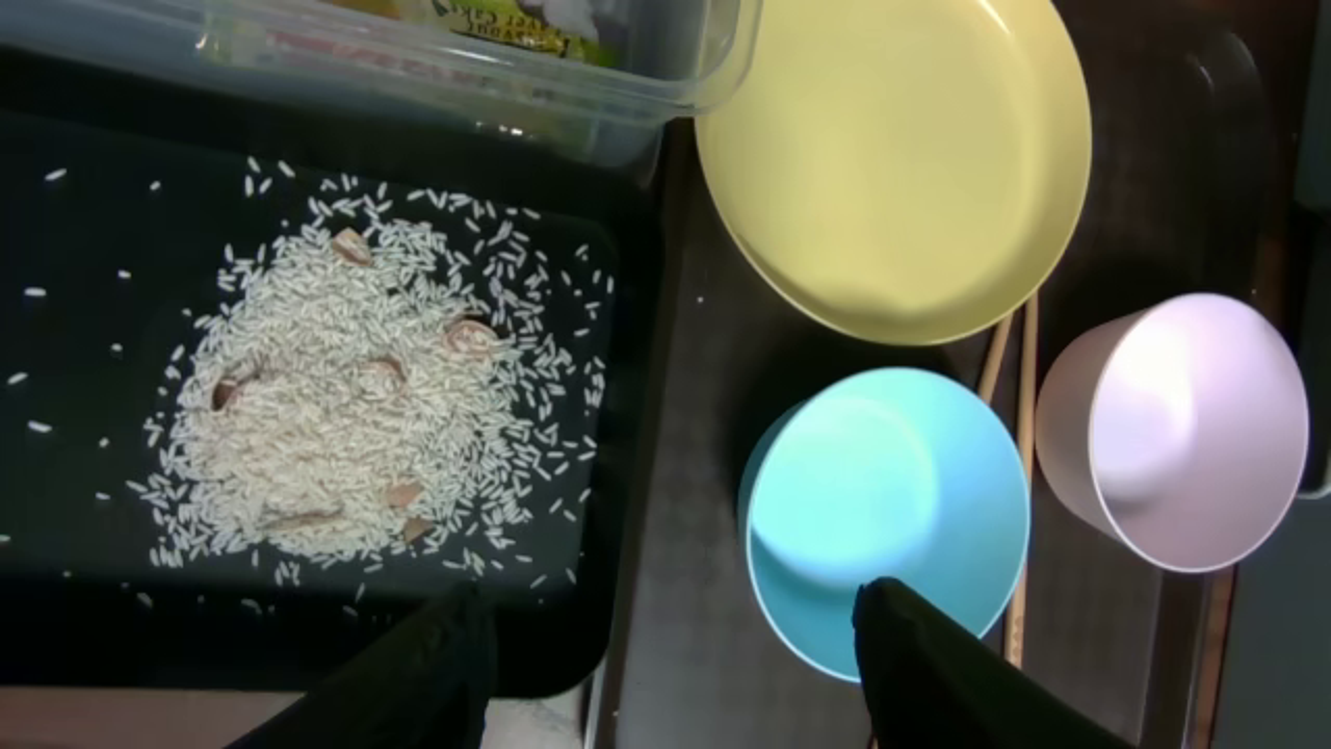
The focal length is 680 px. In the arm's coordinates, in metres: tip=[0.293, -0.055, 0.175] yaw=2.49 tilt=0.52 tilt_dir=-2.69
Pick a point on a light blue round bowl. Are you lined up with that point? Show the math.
Light blue round bowl: at (884, 492)
Spot straight below the gripper: (556, 461)
Offset right in the image ≈ 0.145 m
Offset up in the image ≈ -0.017 m
Image right, in the arm's axes = (cos(yaw), sin(yaw)) = (cos(2.49), sin(2.49)) = (-0.795, 0.606)
Image up, in the arm's axes = (-sin(yaw), cos(yaw)) = (-0.606, -0.795)
Move = offset right × image right + offset up × image up = 0.145 × (-0.795, 0.606) + (-0.017) × (-0.606, -0.795) = (-0.105, 0.101) m
New position = tip + move = (0.293, -0.055) + (-0.105, 0.101) = (0.188, 0.046) m
Distance to move = √((-0.105)² + 0.101²) = 0.146 m
Lined up (within 0.02 m)? 0.146 ≥ 0.02, so no
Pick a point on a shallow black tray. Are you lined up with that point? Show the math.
Shallow black tray: at (121, 127)
Spot straight below the gripper: (556, 461)
Offset right in the image ≈ -0.150 m
Offset up in the image ≈ 0.119 m
Image right, in the arm's axes = (cos(yaw), sin(yaw)) = (cos(2.49), sin(2.49)) = (-0.795, 0.606)
Image up, in the arm's axes = (-sin(yaw), cos(yaw)) = (-0.606, -0.795)
Move = offset right × image right + offset up × image up = -0.150 × (-0.795, 0.606) + 0.119 × (-0.606, -0.795) = (0.047, -0.186) m
New position = tip + move = (0.293, -0.055) + (0.047, -0.186) = (0.340, -0.241) m
Distance to move = √(0.047² + (-0.186)²) = 0.192 m
Lined up (within 0.02 m)? 0.192 ≥ 0.02, so no
